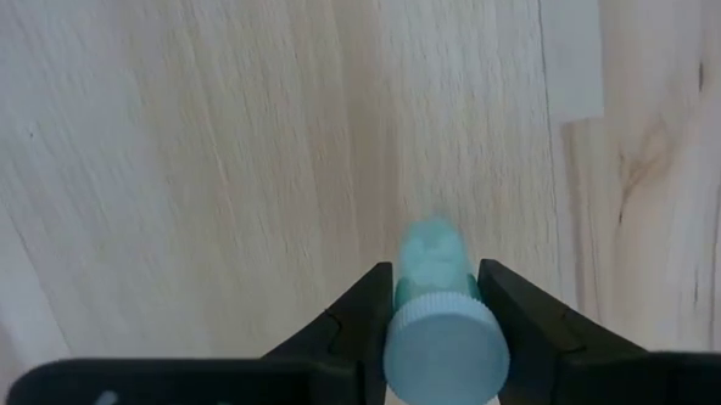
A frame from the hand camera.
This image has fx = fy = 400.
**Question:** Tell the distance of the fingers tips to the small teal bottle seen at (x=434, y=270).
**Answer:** About 0.3 in.

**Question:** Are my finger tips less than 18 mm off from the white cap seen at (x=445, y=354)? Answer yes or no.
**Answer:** No.

